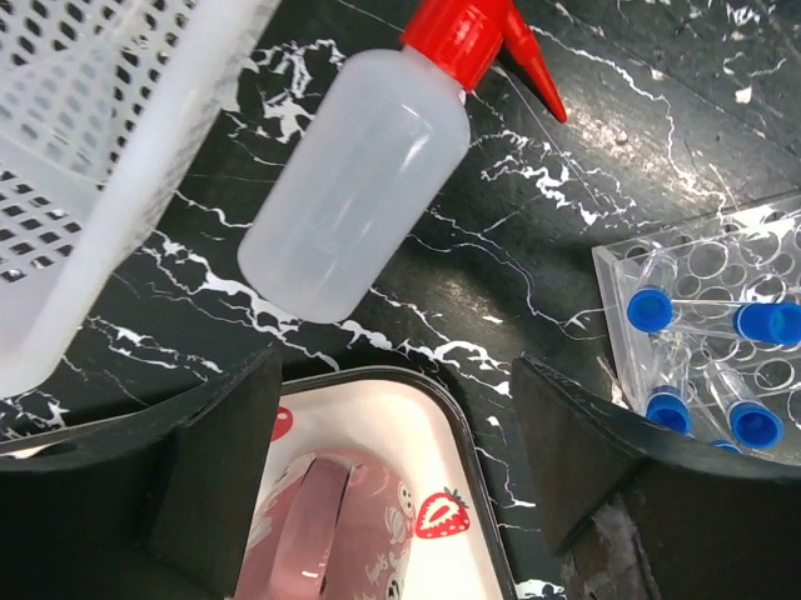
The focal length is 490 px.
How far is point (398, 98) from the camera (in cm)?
17.5
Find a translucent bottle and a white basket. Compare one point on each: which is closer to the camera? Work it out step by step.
Translucent bottle: pixel (388, 136), depth ≈ 18.0 cm
White basket: pixel (115, 86), depth ≈ 23.4 cm
Comparison: 18.0 < 23.4
Answer: translucent bottle
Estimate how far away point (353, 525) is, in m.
0.22
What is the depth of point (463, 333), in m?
0.25
